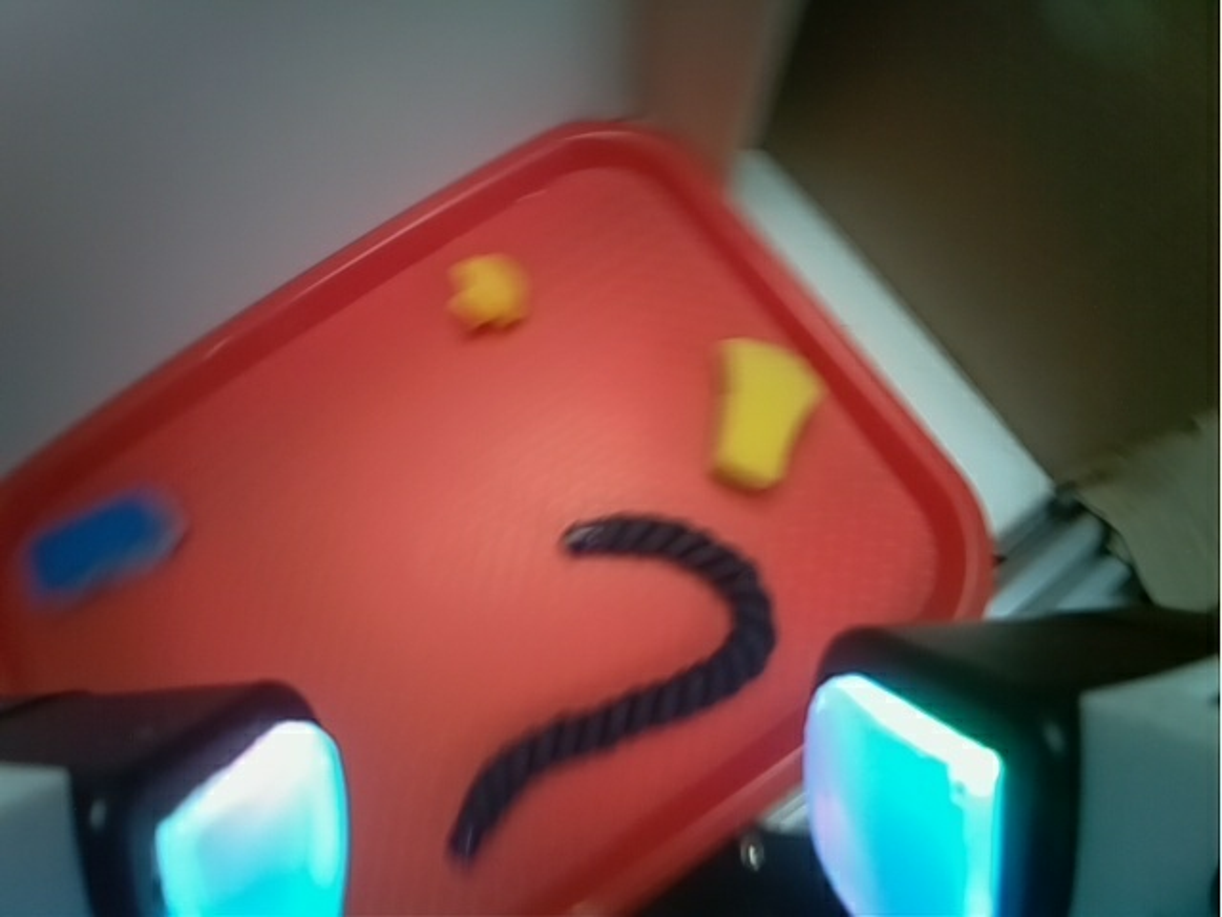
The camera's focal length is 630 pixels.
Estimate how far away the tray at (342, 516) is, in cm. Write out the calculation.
Real span ≈ 31.0 cm
Opposite edges: (264, 298), (688, 863)
Span in pixels = sqrt((688 - 264)^2 + (863 - 298)^2) = 706 px
Distance = focal length * real span / span in pixels = 630 * 31.0 / 706 = 27.7 cm
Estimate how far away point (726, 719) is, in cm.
25.6
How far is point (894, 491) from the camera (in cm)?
27.8
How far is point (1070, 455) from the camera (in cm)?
26.3
